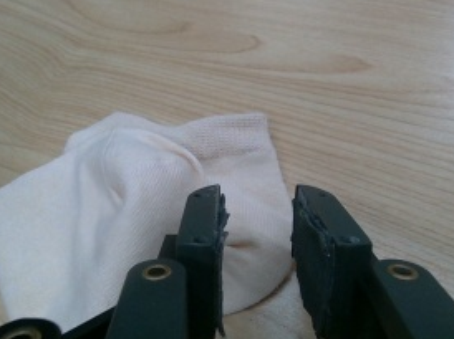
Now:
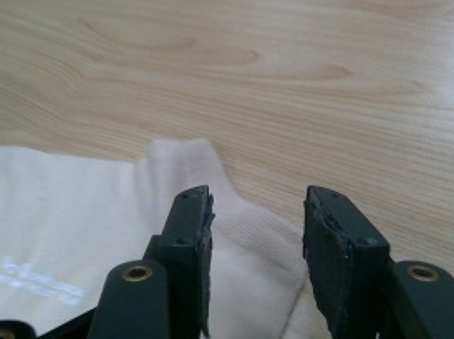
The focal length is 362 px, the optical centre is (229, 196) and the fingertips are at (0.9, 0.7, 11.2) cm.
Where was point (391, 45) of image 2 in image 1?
[418, 31]
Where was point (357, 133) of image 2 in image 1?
[374, 140]
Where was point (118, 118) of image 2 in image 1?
[96, 114]
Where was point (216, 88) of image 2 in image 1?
[210, 80]
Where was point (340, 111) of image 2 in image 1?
[354, 113]
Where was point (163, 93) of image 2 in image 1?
[149, 85]
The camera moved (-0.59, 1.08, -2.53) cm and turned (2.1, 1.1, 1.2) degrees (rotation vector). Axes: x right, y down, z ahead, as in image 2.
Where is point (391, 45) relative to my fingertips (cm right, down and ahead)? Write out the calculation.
In image 1: (418, 31)
Lens distortion: small
With the camera's turn undone = (418, 31) rotated by (-2.1, -1.1, -1.2) degrees = (403, 45)
Disparity in x = 403 - 391 = 12 px
Pixels from centre = 403 - 229 = 174 px
Depth = (focal length * move right - pixels from centre * move ahead) / disparity = (362 * (-0.59) - 174 * (-2.53)) / 12 = (-213.58 - (-440.22)) / 12 = 226.64 / 12 = 18.9 cm
Right of the camera = (x - centre x) * depth / focal length = (391 - 229) * 18.9 / 362 = 8.5 cm
Down from the camera = (y - centre y) * depth / focal length = (45 - 196) * 18.9 / 362 = -7.9 cm
Offset = (right, down, depth) - fingertips = (8.5, -7.9, 18.9) - (0.9, 0.7, 11.2) = (7.6, -8.6, 7.7) cm
Would the fingertips close on that exact spot? no
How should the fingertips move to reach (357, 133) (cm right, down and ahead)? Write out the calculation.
In image 1: (374, 140)
Lens distortion: small
With the camera's turn undone = (374, 140) rotated by (-2.1, -1.1, -1.2) degrees = (364, 151)
Disparity in y = 151 - 133 = 18 px
Pixels from centre = 151 - 196 = -45 px
Depth = (focal length * move down - pixels from centre * move ahead) / disparity = (362 * 1.08 - (-45) * (-2.53)) / 18 = (390.96 - 113.85) / 18 = 277.11 / 18 = 15.4 cm
Right of the camera = (x - centre x) * depth / focal length = (357 - 229) * 15.4 / 362 = 5.4 cm
Down from the camera = (y - centre y) * depth / focal length = (133 - 196) * 15.4 / 362 = -2.7 cm
Offset = (right, down, depth) - fingertips = (5.4, -2.7, 15.4) - (0.9, 0.7, 11.2) = (4.5, -3.4, 4.2) cm
Would the fingertips close on that exact spot? no
